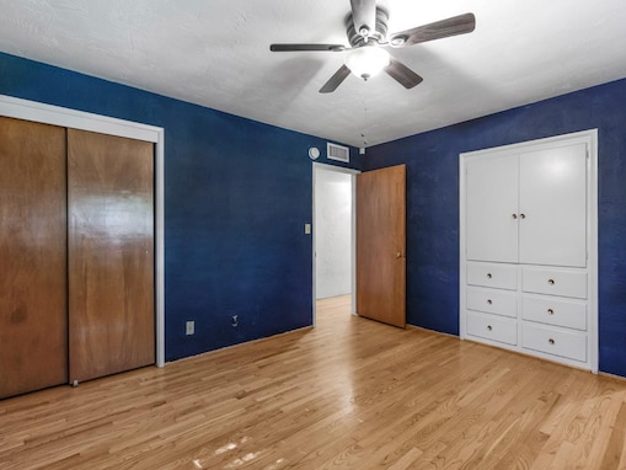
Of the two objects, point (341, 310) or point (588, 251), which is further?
point (341, 310)

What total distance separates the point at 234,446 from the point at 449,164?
11.4 ft

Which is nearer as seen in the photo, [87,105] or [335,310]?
[87,105]

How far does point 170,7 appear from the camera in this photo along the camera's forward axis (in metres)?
1.76

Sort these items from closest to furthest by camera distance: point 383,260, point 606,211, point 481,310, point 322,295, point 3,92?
point 3,92 → point 606,211 → point 481,310 → point 383,260 → point 322,295

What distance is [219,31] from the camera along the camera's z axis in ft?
6.46

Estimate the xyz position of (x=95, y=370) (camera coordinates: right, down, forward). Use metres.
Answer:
(-1.77, 1.10, 2.60)

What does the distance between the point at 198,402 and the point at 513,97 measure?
3.70 meters

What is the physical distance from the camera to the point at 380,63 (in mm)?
1786

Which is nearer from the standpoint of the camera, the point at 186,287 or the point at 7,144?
the point at 7,144

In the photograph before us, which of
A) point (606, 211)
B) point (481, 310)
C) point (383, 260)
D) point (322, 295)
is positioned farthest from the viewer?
point (322, 295)

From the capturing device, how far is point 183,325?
304cm

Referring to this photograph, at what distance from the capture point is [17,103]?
2239 millimetres

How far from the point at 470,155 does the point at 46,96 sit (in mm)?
3936

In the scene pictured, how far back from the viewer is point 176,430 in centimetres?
198

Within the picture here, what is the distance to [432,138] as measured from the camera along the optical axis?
3.95m

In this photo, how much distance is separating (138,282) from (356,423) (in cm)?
209

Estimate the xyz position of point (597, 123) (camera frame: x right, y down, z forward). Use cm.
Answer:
(242, -95, 281)

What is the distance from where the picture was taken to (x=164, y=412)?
2163mm

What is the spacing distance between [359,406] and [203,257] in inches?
76.3

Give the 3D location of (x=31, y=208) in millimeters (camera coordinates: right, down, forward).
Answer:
(-2069, -195, 2323)

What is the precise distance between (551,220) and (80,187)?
411 centimetres

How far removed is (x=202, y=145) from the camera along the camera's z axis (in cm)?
316
